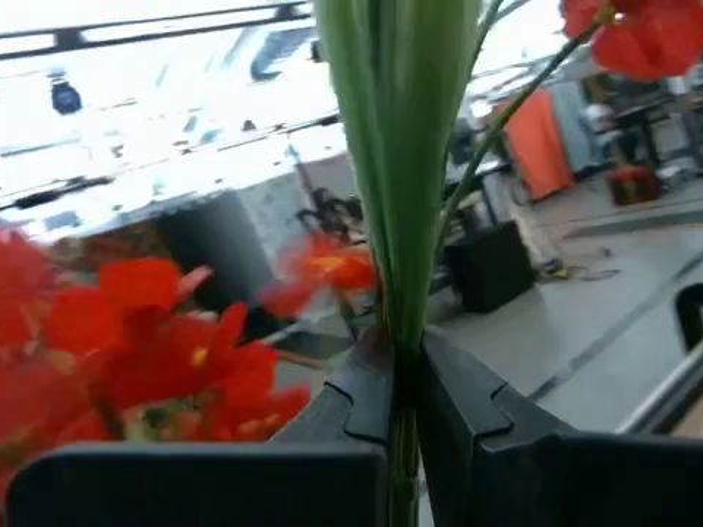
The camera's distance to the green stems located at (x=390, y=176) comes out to 0.10 meters.
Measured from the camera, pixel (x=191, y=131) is 3.92 meters away.
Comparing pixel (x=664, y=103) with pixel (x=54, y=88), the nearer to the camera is pixel (x=54, y=88).
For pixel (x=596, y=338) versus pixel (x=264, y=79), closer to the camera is pixel (x=596, y=338).
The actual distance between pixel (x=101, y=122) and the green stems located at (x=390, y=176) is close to 4.09 meters.
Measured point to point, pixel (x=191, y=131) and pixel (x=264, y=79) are 0.79 meters apart.
